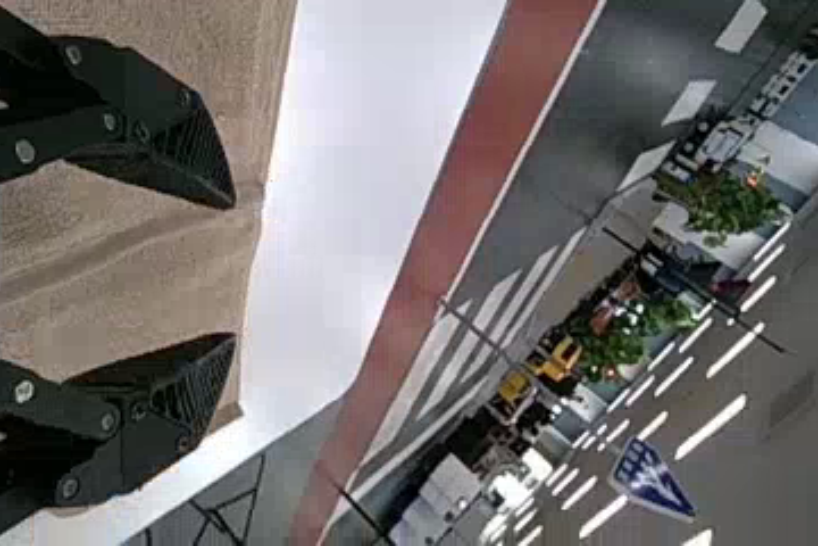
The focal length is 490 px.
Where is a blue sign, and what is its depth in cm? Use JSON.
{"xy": [641, 478], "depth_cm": 276.9}
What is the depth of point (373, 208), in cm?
47.0
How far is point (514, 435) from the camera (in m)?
8.50
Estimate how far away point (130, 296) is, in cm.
30.8
